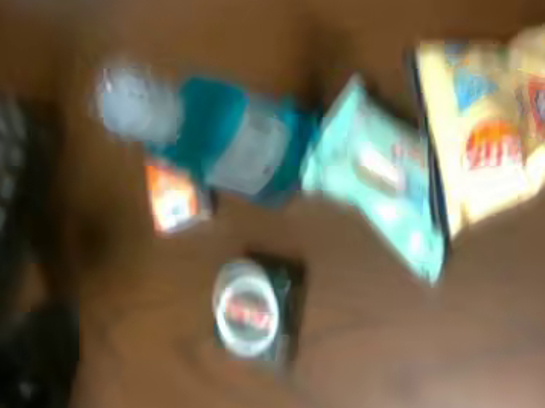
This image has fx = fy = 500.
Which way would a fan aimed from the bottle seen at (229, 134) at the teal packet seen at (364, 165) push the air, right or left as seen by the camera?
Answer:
Right.
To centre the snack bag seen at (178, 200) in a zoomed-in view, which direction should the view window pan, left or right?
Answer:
Left.
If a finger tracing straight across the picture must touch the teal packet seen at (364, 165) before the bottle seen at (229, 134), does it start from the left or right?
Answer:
Right.
